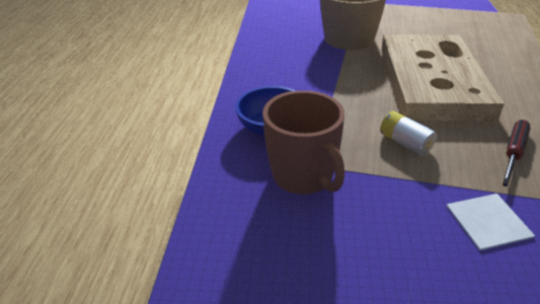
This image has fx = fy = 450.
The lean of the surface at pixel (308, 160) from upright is 4 deg.
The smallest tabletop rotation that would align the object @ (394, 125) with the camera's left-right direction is 50 deg.
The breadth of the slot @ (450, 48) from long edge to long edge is 1.3 inches.
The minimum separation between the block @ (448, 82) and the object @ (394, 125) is 0.9 inches.
